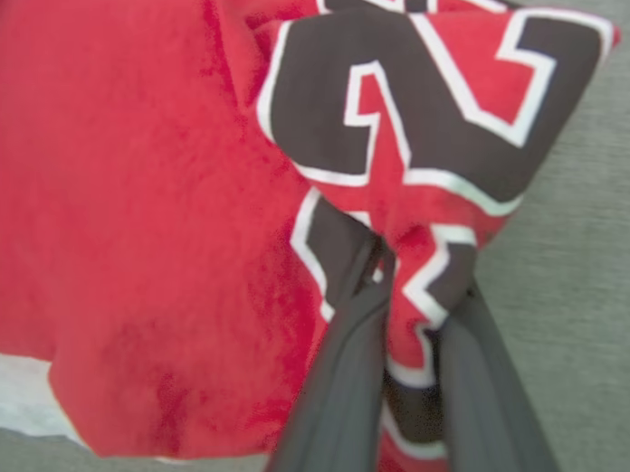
the big black-and-white number near (320, 99) range from camera: 10 cm
depth reading for pixel (44, 92): 13 cm
pixel (33, 457)/pixel (272, 191) farther from lens: pixel (33, 457)
lens-to-pixel (27, 468) distance: 19 cm
viewer distance to pixel (537, 372): 12 cm
pixel (55, 441) z-depth: 19 cm
line length the big black-and-white number near (320, 99) to pixel (44, 92): 8 cm
estimated depth of pixel (577, 341): 12 cm
